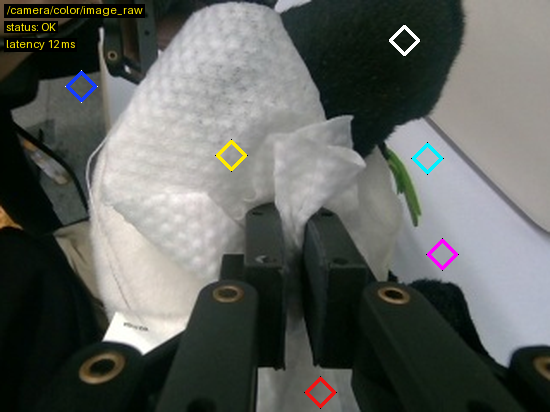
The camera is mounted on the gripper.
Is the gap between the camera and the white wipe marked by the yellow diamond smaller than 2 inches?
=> Nope
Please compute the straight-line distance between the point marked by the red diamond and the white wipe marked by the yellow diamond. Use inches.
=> 2.5
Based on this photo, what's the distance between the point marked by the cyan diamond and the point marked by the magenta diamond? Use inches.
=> 3.5
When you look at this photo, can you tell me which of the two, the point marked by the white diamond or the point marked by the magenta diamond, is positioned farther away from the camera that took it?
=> point marked by the magenta diamond
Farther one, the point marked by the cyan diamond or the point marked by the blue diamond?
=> point marked by the blue diamond
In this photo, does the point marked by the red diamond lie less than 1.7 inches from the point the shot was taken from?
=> Nope
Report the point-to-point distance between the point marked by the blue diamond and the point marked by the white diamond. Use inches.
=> 66.7
